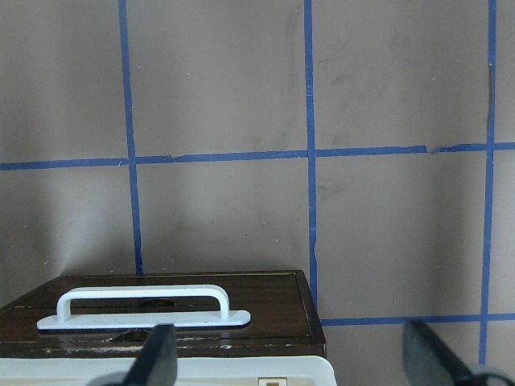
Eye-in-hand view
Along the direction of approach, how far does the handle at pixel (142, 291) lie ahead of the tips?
204 mm
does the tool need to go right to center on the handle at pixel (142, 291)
no
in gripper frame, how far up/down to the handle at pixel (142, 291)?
down by 60 mm
